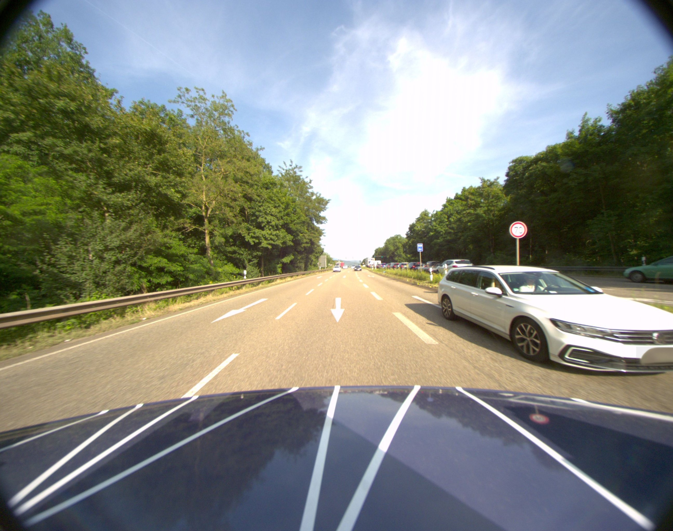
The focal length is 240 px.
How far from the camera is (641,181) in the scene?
1675cm

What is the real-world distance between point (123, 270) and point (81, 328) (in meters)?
3.73

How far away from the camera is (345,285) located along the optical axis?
18.9 meters

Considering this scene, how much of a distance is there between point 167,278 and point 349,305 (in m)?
18.6

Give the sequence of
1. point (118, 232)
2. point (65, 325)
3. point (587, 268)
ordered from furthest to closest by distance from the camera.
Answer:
point (587, 268) > point (118, 232) > point (65, 325)

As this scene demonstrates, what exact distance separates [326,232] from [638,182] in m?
33.9

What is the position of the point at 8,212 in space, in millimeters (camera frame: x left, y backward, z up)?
(14804, -10625, 2513)

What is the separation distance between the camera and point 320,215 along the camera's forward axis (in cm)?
3971

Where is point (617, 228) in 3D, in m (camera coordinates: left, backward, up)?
(-23.24, -19.66, 3.30)

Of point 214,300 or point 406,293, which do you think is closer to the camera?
point 214,300

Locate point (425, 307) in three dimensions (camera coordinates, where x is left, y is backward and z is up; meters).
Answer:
(-3.30, -8.92, -1.49)

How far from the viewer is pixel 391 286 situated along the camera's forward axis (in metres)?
17.1

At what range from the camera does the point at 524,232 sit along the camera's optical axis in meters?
8.49

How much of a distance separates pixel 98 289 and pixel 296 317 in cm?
761

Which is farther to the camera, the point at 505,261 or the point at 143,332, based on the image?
the point at 505,261

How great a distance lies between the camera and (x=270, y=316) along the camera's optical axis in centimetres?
800

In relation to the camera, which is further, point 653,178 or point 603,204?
point 603,204

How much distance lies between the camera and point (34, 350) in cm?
513

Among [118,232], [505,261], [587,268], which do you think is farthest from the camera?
[505,261]

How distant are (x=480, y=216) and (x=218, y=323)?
4019 cm

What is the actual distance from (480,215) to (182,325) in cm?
4133

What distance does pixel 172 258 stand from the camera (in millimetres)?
23778

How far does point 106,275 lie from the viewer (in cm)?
895
